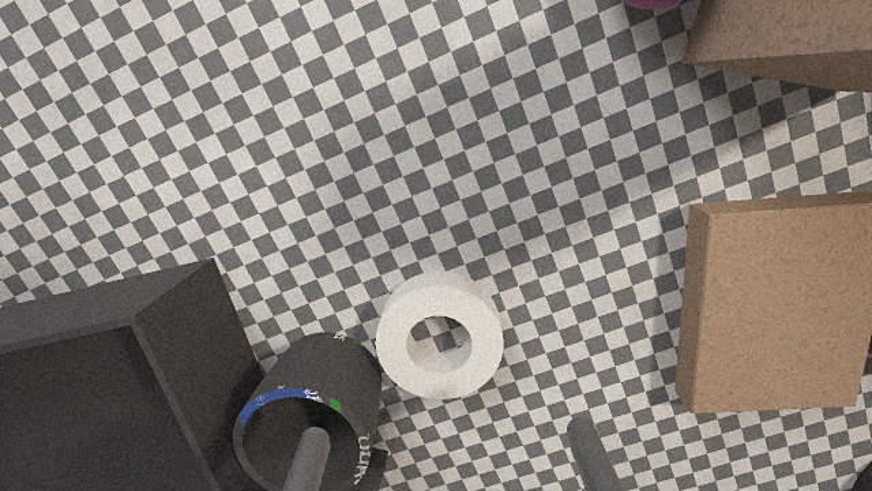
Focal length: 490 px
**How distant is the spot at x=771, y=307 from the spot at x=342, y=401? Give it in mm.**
196

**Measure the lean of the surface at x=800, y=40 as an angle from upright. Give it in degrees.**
0

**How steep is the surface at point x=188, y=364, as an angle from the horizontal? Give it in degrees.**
90

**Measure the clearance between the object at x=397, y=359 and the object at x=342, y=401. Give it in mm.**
8

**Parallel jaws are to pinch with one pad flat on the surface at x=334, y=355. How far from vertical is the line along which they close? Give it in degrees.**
87

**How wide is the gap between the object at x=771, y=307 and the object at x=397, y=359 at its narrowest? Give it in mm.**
90

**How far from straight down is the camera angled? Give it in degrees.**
19

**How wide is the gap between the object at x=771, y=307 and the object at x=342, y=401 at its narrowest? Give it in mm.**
153

